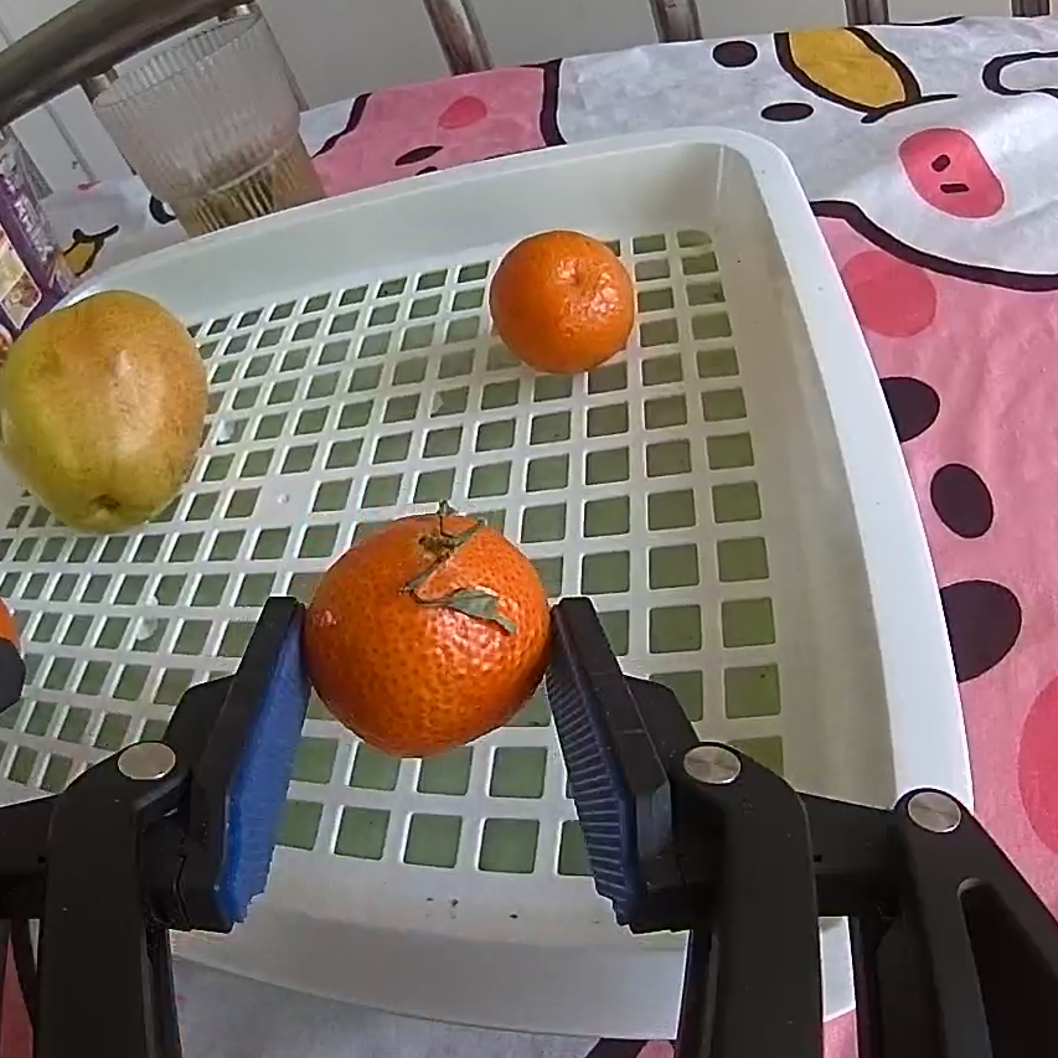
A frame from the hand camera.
Against the small orange at (563, 299), is the pear positioned right or left in this shot?
left

Camera directions only: what left/right, up/down and forward/back move takes the tray at (851, 340) to the stemmed orange at (427, 650)?
9.7 cm to the left, 4.9 cm down, 5.3 cm back

is the pear closer to the camera than the stemmed orange at (427, 650) or farther? one word please
farther

which direction in depth does the small orange at (563, 299) travel to get to the stemmed orange at (427, 650): farther from the camera or closer to it?
closer

Down or up: in the picture, where is the stemmed orange at (427, 650) compared with the small orange at (563, 299)?
down

Hey, quick question: would the stemmed orange at (427, 650) be narrow enough for the gripper if the fingers open to 5 cm? (yes/no)
yes

Tell me whether the pear needs to go down or up in the image to reach the stemmed orange at (427, 650).
down

